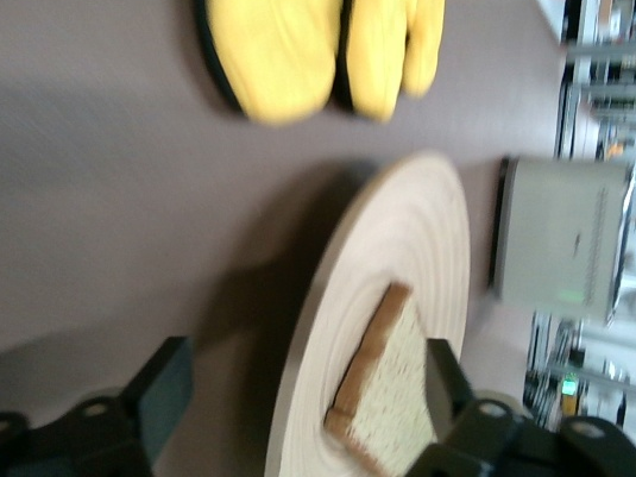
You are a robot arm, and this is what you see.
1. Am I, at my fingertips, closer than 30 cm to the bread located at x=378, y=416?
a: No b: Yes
b: Yes
